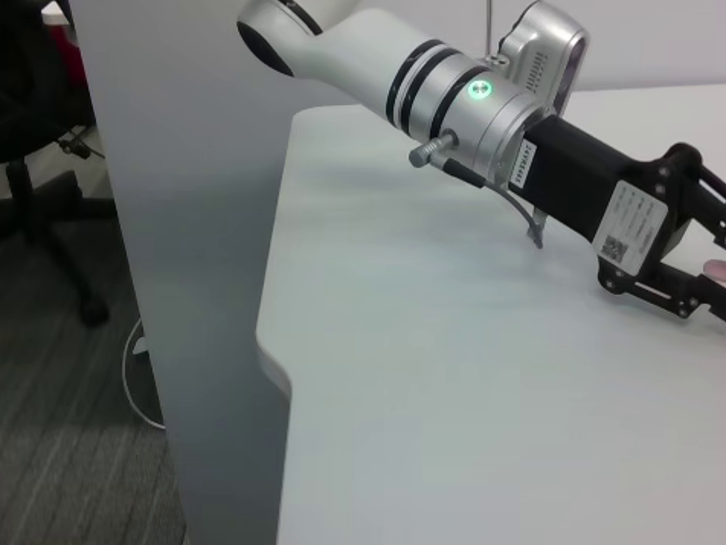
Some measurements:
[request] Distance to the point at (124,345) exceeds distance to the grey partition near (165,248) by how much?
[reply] 33.6 in
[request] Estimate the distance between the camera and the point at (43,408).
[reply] 66.2 in
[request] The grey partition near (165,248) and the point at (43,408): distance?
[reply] 32.5 in
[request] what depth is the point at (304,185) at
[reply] 27.5 in
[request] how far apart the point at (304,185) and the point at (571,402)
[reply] 12.2 in
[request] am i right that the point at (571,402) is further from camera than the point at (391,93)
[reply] no
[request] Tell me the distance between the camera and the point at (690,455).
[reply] 16.6 in
